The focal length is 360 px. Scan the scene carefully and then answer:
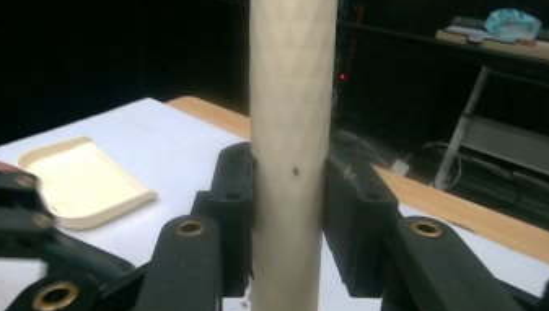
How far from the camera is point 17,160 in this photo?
0.420 metres

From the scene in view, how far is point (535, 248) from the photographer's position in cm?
41.2

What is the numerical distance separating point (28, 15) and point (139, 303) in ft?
3.720

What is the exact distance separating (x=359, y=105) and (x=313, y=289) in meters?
1.926

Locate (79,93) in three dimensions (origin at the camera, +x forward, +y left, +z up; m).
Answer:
(1.120, 0.635, 0.201)

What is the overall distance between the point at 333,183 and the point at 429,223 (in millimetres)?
25

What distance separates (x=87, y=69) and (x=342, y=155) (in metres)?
1.235

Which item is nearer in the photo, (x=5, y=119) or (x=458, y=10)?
(x=5, y=119)

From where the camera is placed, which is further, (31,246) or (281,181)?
(31,246)

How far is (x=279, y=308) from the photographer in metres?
0.100

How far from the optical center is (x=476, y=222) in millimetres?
444

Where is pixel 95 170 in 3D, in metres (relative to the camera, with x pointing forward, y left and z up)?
(0.438, 0.228, -0.019)

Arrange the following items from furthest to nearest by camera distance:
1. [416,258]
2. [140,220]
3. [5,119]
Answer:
[5,119] > [140,220] > [416,258]

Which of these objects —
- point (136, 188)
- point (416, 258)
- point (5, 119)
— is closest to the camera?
point (416, 258)

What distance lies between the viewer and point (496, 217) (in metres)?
0.459

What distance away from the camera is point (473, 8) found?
1.428 m

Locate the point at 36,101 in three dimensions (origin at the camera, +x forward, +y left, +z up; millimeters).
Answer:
(997, 693, 157)

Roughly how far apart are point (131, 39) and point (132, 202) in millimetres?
1053

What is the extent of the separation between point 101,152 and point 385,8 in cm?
148.1

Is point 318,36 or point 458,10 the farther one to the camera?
point 458,10

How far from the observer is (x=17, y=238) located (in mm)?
119

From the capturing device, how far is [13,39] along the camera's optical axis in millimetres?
896

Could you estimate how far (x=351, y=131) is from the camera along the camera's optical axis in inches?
79.65
